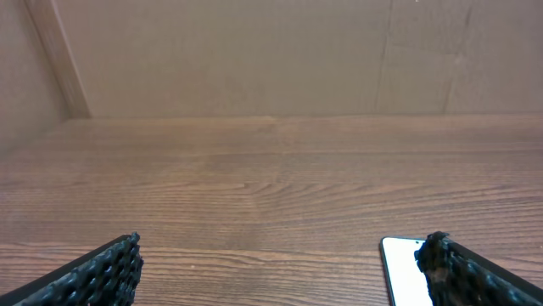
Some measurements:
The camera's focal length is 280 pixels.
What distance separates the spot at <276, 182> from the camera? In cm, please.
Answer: Approximately 41 centimetres.
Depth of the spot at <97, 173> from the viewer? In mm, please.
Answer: The spot at <97, 173> sits about 448 millimetres away.
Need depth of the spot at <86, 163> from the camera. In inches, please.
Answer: Looks like 19 inches.
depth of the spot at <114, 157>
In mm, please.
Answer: Somewhere near 490 millimetres.
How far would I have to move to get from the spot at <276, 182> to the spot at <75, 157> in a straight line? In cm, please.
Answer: 38 centimetres
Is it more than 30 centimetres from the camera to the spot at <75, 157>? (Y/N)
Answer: Y
